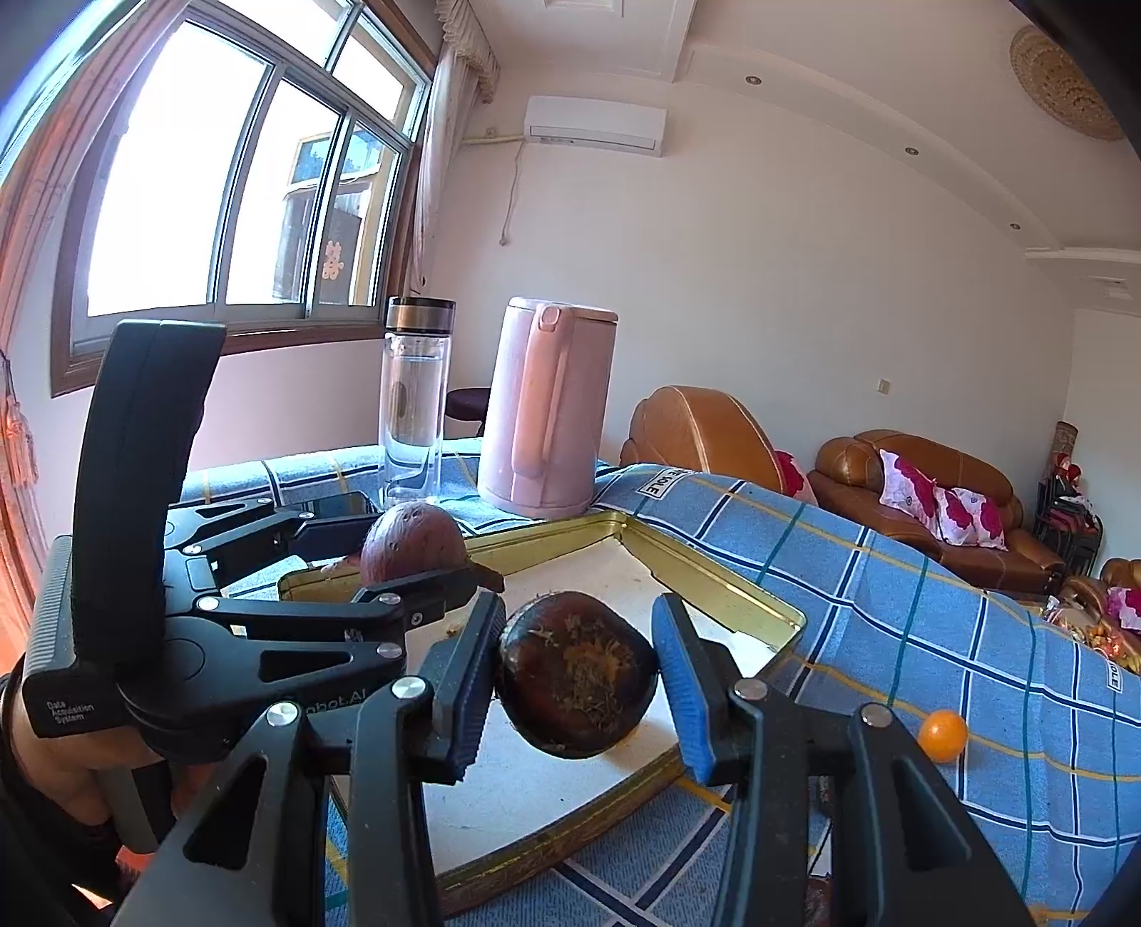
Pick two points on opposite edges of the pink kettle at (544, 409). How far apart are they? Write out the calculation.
Real span ≈ 12.4 cm
Endpoints: (489, 402), (602, 418)
Span in pixels = √((602 - 489)² + (418 - 402)²) = 114 px
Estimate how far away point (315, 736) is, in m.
0.062
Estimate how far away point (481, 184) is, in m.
2.078
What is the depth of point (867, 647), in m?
0.284
